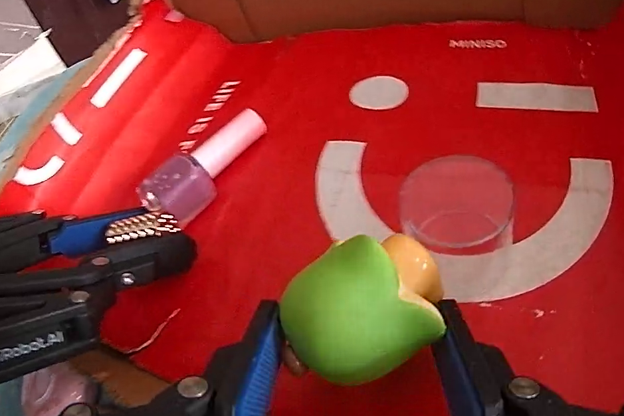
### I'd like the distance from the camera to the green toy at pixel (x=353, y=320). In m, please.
approx. 0.095 metres

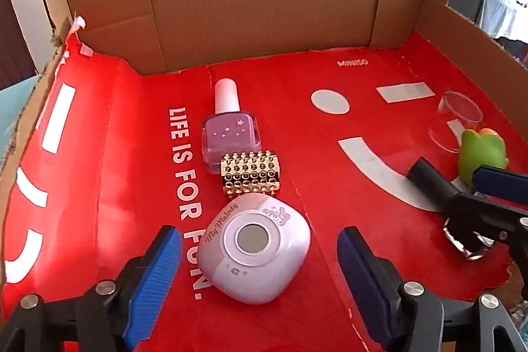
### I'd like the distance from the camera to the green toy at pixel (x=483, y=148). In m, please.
approx. 0.151 metres

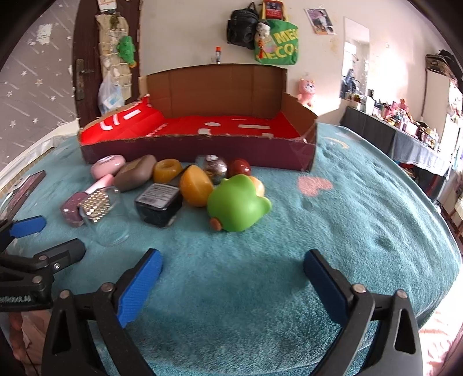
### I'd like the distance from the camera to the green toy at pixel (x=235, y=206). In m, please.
approx. 0.121 metres

